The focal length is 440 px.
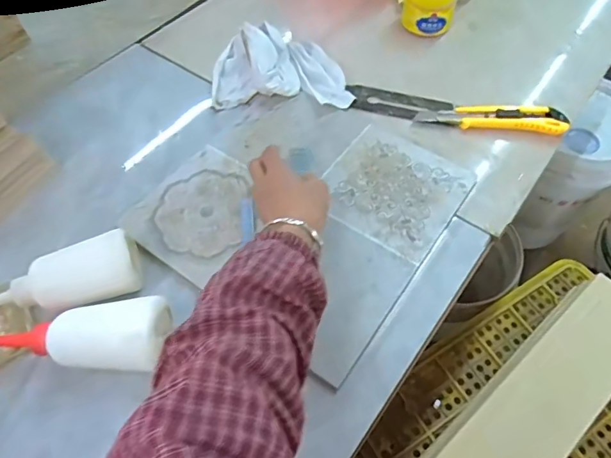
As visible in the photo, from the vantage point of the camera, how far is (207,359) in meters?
0.231

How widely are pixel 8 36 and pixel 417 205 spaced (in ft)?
2.150

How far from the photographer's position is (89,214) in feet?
1.663

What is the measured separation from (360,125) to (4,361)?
18.27 inches

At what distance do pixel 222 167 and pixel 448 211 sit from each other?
26.9 centimetres

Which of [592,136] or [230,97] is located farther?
[592,136]

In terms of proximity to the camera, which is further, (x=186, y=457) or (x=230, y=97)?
(x=230, y=97)

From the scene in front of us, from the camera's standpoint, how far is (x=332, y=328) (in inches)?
16.58

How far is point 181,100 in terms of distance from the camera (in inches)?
24.30

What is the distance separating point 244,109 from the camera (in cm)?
59.2

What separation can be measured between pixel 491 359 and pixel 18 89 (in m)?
0.882

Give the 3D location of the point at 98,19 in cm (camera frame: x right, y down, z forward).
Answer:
(-34.4, -35.0, 73.0)

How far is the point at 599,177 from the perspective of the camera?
37.86 inches

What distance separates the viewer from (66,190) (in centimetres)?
52.3

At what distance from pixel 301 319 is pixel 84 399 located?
236mm

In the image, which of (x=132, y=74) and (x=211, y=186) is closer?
(x=211, y=186)

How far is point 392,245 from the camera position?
0.464m

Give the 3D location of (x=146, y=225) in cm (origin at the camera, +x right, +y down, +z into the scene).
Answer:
(-17.6, -0.4, 48.4)

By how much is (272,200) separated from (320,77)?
10.87 inches

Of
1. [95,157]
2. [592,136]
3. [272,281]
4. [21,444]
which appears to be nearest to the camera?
[272,281]

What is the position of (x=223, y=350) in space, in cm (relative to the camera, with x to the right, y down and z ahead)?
(-4.4, 6.6, 23.8)

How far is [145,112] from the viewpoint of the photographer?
60.4 cm

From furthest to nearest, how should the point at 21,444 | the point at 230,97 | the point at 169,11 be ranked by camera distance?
the point at 169,11, the point at 230,97, the point at 21,444
